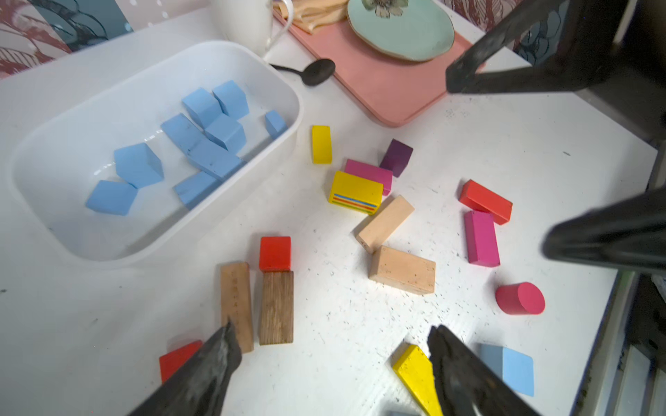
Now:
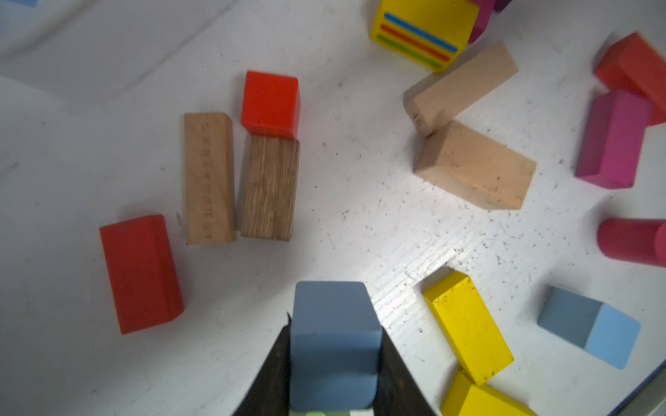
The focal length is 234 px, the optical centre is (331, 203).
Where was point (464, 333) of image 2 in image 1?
[426, 392]
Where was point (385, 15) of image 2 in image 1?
[335, 194]
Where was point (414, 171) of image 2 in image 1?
[369, 276]
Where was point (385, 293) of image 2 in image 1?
[366, 373]
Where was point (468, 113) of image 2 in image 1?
[393, 236]
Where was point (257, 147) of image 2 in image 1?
[267, 280]
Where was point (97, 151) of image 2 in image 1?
[156, 300]
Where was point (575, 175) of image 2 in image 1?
[469, 262]
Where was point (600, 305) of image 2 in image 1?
[502, 351]
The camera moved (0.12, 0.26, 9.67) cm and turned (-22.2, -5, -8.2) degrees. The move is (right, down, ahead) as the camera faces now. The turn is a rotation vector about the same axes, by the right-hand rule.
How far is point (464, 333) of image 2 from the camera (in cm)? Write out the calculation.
Match in image 1: (426, 392)
Lens distortion: small, but non-square pixels can throw off triangulation
Depth by eye ≈ 14.9 cm
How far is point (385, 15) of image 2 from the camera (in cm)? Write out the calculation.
Match in image 1: (335, 194)
Lens distortion: small, but non-square pixels can throw off triangulation
Depth by eye ≈ 14.2 cm
